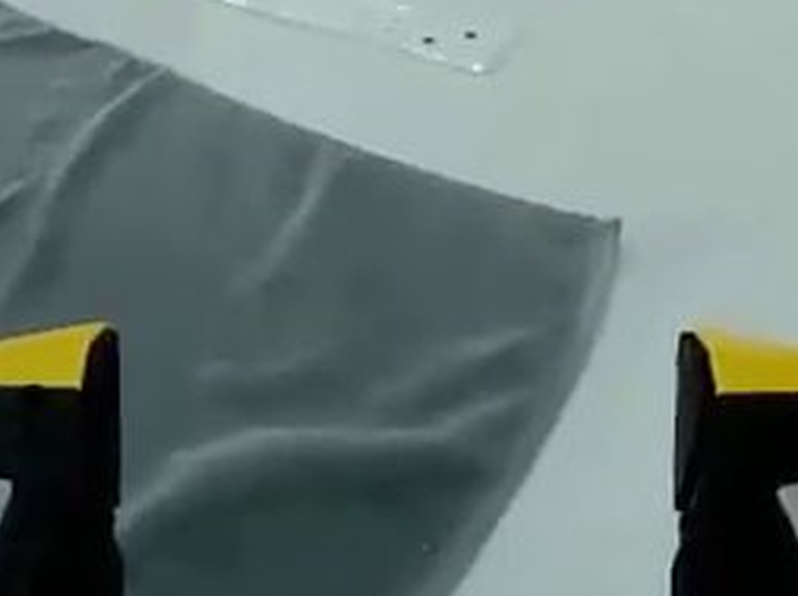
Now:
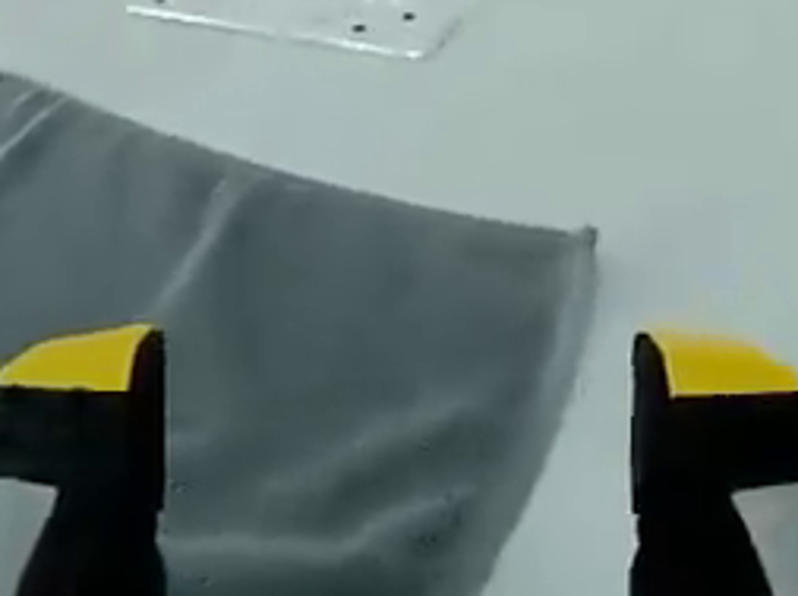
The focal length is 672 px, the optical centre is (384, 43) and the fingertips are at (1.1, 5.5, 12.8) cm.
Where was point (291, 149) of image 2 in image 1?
[377, 135]
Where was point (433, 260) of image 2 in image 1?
[503, 232]
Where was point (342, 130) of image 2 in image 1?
[418, 124]
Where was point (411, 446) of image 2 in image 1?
[481, 365]
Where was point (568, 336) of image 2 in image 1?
[597, 296]
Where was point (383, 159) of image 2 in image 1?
[454, 150]
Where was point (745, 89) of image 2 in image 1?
[744, 129]
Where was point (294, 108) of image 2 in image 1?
[376, 102]
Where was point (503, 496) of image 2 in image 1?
[547, 404]
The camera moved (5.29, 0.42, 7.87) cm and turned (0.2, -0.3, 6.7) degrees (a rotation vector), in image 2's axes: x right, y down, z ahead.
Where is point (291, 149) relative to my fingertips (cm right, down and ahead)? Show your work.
Match in image 1: (377, 135)
Lens distortion: small
Corrected for the turn = (377, 135) rotated by (-0.2, 0.3, -6.7) degrees = (391, 137)
Parallax in x = 391 - 291 = 100 px
Pixels from centre = 391 - 384 = 7 px
Depth = (focal length * move right - pixels from centre * move ahead) / parallax = (672 * 5.29 - 7 * 7.87) / 100 = (3554.88 - 55.09) / 100 = 3499.79 / 100 = 35.0 cm
Right of the camera = (x - centre x) * depth / focal length = (291 - 384) * 35.0 / 672 = -4.8 cm
Down from the camera = (y - centre y) * depth / focal length = (149 - 43) * 35.0 / 672 = 5.5 cm
Offset = (right, down, depth) - fingertips = (-4.8, 5.5, 35.0) - (1.1, 5.5, 12.8) = (-5.9, 0.0, 22.2) cm
If I closed now, would that point be between the fingertips? no
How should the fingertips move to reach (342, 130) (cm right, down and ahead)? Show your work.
Match in image 1: (418, 124)
Lens distortion: small
Corrected for the turn = (418, 124) rotated by (-0.2, 0.3, -6.7) degrees = (431, 122)
Parallax in x = 431 - 342 = 89 px
Pixels from centre = 431 - 384 = 47 px
Depth = (focal length * move right - pixels from centre * move ahead) / parallax = (672 * 5.29 - 47 * 7.87) / 89 = (3554.88 - 369.89) / 89 = 3184.99 / 89 = 35.8 cm
Right of the camera = (x - centre x) * depth / focal length = (342 - 384) * 35.8 / 672 = -2.2 cm
Down from the camera = (y - centre y) * depth / focal length = (130 - 43) * 35.8 / 672 = 4.6 cm
Offset = (right, down, depth) - fingertips = (-2.2, 4.6, 35.8) - (1.1, 5.5, 12.8) = (-3.3, -0.9, 23.0) cm
If I closed now, would that point be between the fingertips? no
